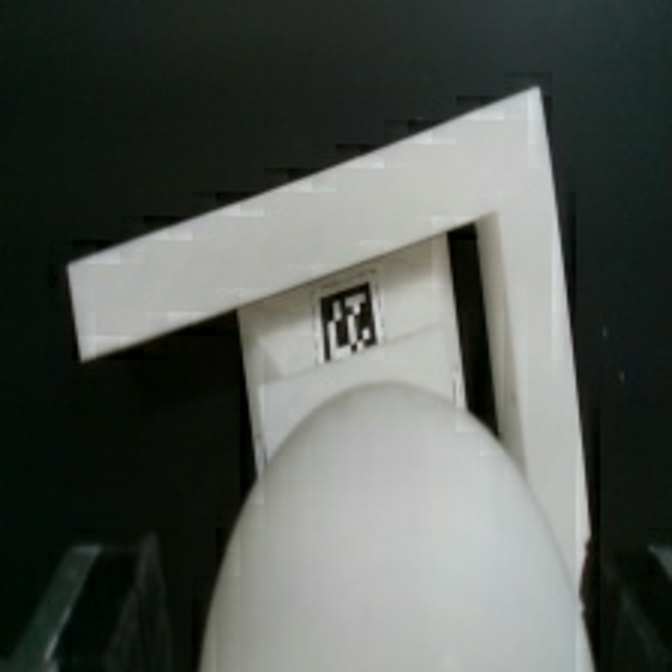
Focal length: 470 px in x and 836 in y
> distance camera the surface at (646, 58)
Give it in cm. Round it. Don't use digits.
nineteen centimetres
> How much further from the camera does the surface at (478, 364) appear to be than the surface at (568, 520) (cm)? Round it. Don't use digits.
three centimetres
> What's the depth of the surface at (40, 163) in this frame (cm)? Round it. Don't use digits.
twenty centimetres
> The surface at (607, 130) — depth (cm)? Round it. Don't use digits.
nineteen centimetres
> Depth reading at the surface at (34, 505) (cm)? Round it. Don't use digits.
twenty centimetres
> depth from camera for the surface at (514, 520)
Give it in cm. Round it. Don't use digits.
seven centimetres
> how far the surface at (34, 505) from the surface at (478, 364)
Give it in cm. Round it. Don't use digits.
nineteen centimetres
